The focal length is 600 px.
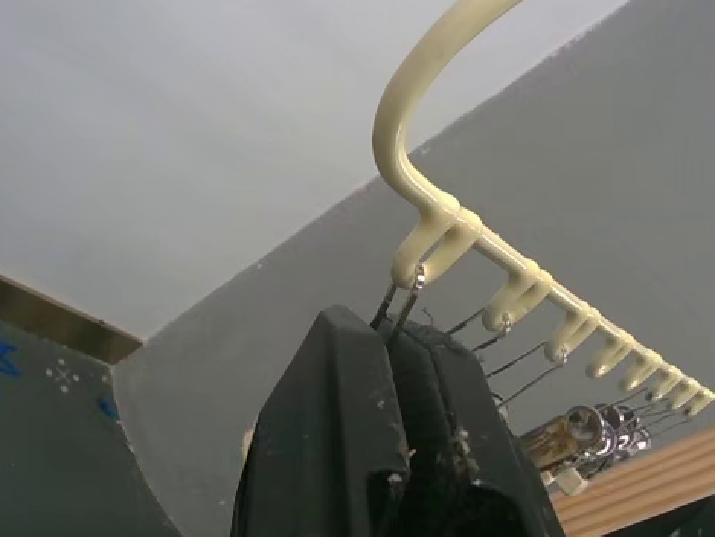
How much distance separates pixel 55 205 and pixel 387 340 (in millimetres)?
860

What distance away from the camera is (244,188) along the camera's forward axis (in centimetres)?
89.5

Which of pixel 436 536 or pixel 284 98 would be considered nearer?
pixel 436 536

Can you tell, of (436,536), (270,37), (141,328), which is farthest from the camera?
(141,328)

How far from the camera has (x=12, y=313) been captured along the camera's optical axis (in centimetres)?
95.3

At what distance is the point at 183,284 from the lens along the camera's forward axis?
100.1cm

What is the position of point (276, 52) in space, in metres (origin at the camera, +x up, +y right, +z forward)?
(0.272, -0.102, 0.760)

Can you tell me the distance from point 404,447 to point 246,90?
77.8cm

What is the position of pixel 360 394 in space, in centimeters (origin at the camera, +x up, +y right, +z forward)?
(-1.5, 0.0, 6.9)

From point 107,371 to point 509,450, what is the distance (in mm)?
1141

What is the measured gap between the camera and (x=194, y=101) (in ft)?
2.54

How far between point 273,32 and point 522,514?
75.7cm

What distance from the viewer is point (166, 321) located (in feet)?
3.47

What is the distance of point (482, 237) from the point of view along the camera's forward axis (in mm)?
101

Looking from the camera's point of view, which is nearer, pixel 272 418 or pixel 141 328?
pixel 272 418

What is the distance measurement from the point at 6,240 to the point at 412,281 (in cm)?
90.7

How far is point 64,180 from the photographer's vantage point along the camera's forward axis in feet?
2.63

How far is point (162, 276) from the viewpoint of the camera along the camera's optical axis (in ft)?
3.21

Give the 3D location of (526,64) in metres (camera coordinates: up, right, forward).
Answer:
(0.287, 0.240, 0.869)

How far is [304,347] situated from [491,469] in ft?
0.10

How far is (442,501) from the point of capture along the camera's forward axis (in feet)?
0.21

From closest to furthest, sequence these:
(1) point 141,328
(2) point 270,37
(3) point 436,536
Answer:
(3) point 436,536
(2) point 270,37
(1) point 141,328

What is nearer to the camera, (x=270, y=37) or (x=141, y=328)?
(x=270, y=37)
